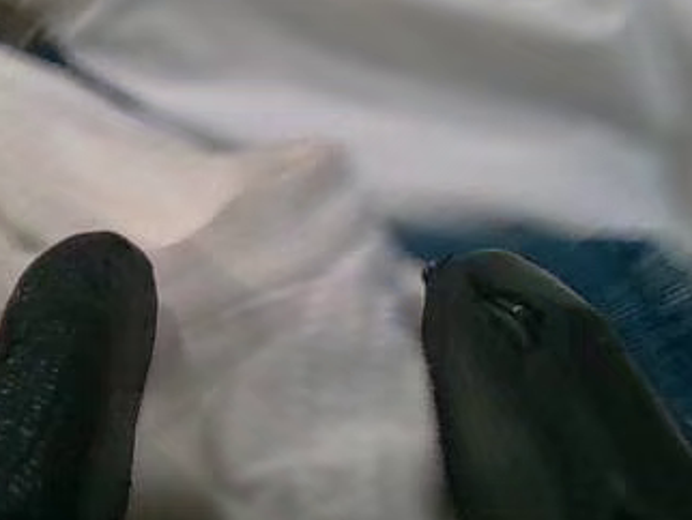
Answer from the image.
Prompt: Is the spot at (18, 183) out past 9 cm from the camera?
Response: yes

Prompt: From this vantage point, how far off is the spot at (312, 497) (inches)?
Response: It's 3.6 in away.

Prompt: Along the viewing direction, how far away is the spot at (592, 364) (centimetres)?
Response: The depth is 7.5 cm.

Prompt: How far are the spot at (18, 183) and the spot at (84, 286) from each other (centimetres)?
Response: ~6.1 cm

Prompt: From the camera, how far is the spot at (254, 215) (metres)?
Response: I'd estimate 0.110 m.

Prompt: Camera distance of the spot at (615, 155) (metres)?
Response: 0.140 m from the camera.

